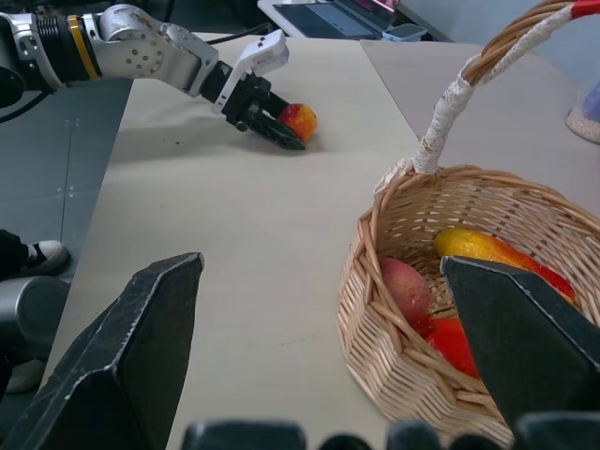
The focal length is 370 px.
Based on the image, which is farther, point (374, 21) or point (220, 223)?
point (374, 21)

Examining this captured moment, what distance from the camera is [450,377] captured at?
0.189 meters

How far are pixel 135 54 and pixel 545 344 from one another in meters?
0.413

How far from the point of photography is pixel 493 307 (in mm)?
80

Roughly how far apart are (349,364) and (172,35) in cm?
36.2

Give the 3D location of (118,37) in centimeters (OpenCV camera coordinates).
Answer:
(-17.0, -17.9, 34.8)

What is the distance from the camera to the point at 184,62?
1.290 feet

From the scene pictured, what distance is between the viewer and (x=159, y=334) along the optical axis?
7.1 cm

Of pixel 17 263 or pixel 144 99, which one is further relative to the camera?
pixel 17 263

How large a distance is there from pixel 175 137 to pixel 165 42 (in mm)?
110

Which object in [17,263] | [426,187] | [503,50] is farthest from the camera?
[17,263]

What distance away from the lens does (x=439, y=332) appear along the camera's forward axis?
9.30 inches

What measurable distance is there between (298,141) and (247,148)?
6.3 cm

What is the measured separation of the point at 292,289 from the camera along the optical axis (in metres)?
0.325

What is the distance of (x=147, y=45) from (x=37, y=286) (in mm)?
279

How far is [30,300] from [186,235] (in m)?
0.188

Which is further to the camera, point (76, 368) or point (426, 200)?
point (426, 200)

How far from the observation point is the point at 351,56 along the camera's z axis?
0.666 meters

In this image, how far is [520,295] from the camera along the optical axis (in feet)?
0.235

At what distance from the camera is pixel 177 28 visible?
0.388m

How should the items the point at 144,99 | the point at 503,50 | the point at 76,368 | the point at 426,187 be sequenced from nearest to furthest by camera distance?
the point at 76,368
the point at 503,50
the point at 426,187
the point at 144,99

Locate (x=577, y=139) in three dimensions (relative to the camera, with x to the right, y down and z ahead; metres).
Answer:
(0.435, -0.135, 0.573)

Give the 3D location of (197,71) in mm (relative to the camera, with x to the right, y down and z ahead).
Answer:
(-110, -169, 404)
